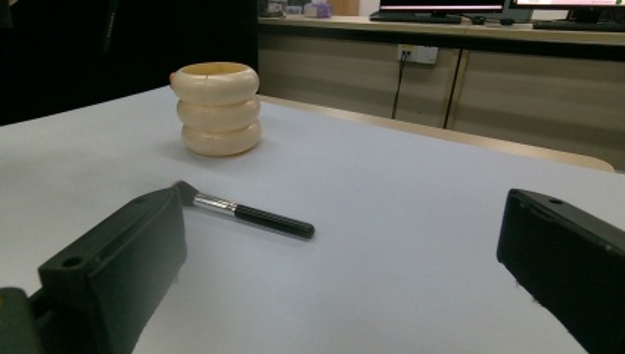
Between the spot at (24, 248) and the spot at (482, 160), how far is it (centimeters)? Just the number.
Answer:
46.9
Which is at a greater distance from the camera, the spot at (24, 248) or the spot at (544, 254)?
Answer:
spot at (24, 248)
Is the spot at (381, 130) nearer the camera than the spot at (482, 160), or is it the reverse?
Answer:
spot at (482, 160)
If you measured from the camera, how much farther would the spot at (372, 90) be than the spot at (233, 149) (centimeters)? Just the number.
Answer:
119.7
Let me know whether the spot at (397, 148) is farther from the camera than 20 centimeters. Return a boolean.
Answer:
true
